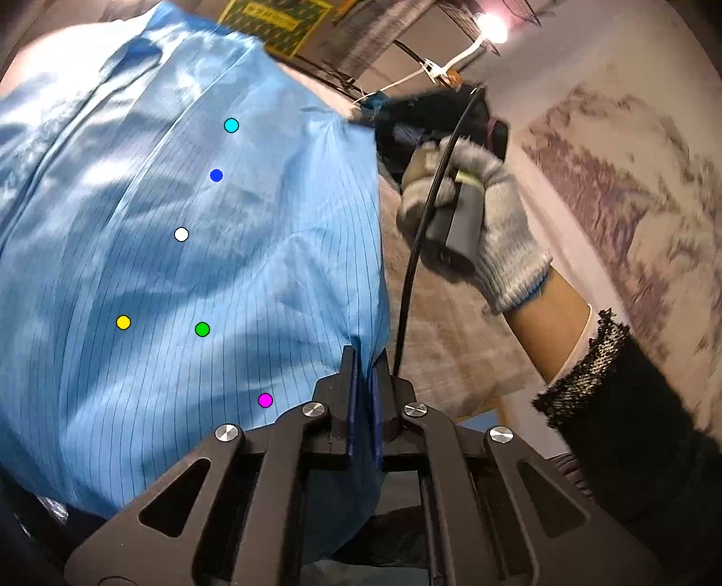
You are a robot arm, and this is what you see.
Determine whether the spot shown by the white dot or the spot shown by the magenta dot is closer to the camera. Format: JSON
{"value": "spot shown by the magenta dot"}
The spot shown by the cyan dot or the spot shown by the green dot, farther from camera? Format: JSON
{"value": "spot shown by the cyan dot"}
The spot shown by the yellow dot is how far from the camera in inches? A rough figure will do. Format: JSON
{"value_in": 4}
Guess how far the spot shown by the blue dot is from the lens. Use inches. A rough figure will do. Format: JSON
{"value_in": 7}
